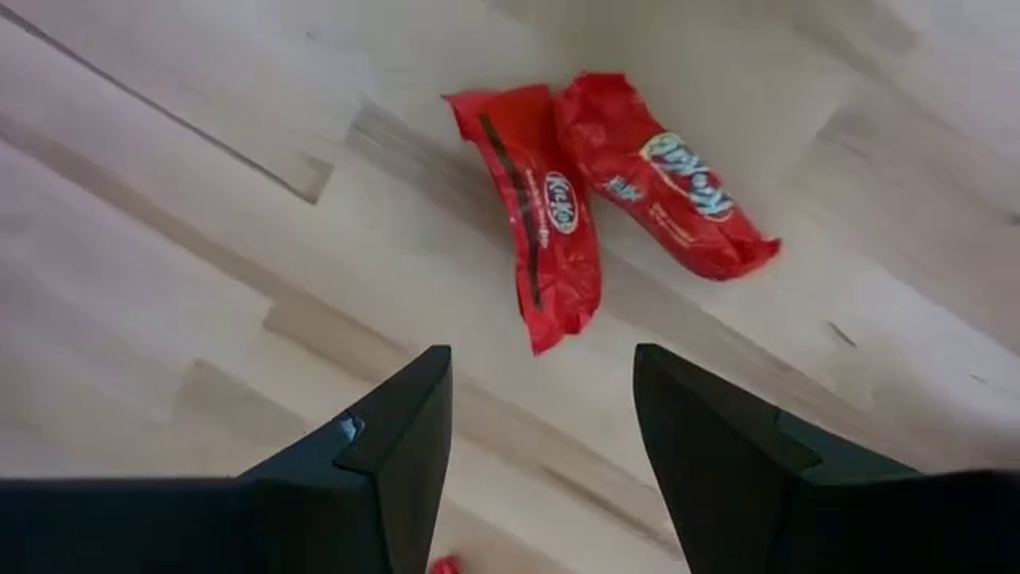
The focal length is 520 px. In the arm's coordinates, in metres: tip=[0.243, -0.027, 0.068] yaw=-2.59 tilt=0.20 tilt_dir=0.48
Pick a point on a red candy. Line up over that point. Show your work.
Red candy: at (635, 160)
Going straight down, the gripper lands at: (579, 281)
Error right in the image ≈ 0.014 m
Error up in the image ≈ 0.037 m
Image right, in the arm's axes = (cos(yaw), sin(yaw)) = (cos(-2.59), sin(-2.59)) = (-0.852, -0.524)
Image up, in the arm's axes = (-sin(yaw), cos(yaw)) = (0.524, -0.852)
Move = error right · image right + error up · image up = 0.014 · (-0.852, -0.524) + 0.037 · (0.524, -0.852) = (0.007, -0.039) m
New position = tip + move = (0.243, -0.027) + (0.007, -0.039) = (0.250, -0.066) m
Distance to move = √(0.007² + (-0.039)²) = 0.040 m
Already lined up (within 0.02 m)? 0.040 ≥ 0.02, so no
